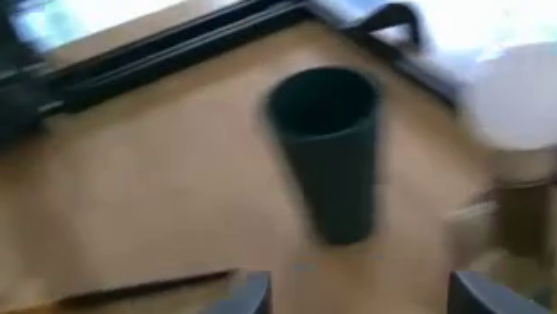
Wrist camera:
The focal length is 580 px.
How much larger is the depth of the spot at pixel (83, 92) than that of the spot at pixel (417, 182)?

around 18.4 cm

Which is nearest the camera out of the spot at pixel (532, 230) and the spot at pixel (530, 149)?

the spot at pixel (530, 149)

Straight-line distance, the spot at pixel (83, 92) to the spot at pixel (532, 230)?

around 47.6 cm

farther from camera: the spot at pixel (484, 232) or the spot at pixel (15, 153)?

the spot at pixel (15, 153)

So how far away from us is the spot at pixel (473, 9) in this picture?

around 238.0 cm

